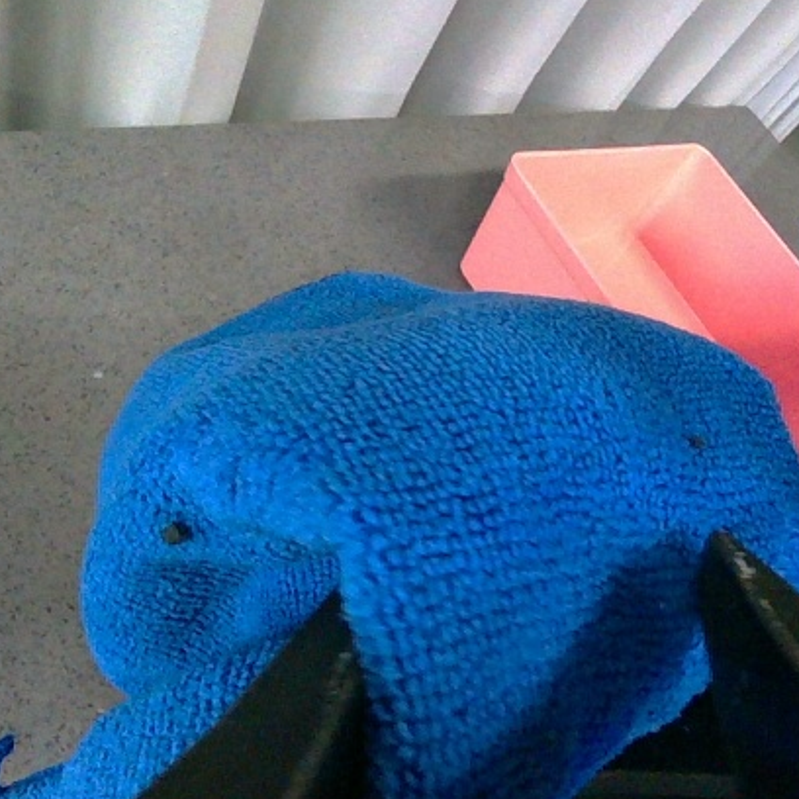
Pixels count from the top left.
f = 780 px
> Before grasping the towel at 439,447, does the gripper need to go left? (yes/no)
yes
